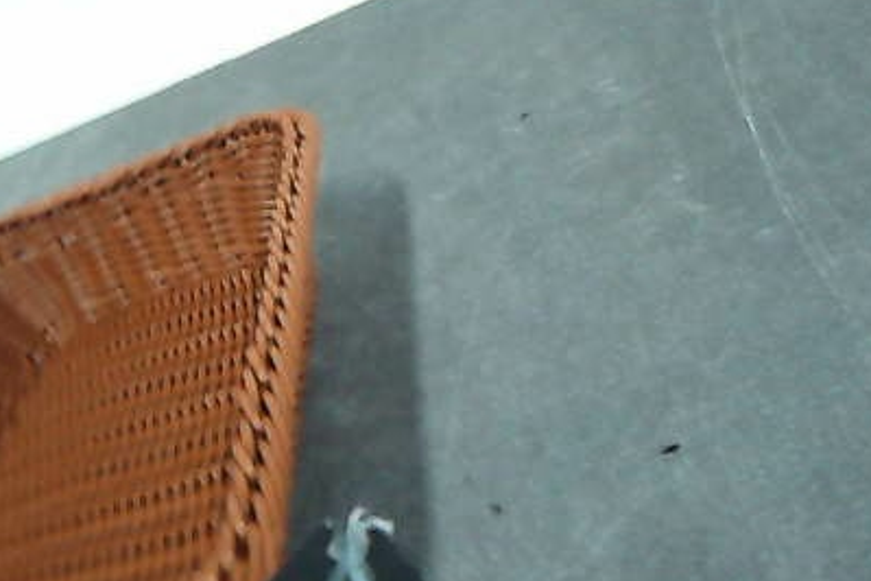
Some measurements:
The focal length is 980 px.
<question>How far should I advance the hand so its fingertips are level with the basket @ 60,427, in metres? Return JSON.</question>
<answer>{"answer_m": 0.250}</answer>
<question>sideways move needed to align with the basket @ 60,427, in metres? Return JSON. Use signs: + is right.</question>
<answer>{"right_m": -0.121}</answer>
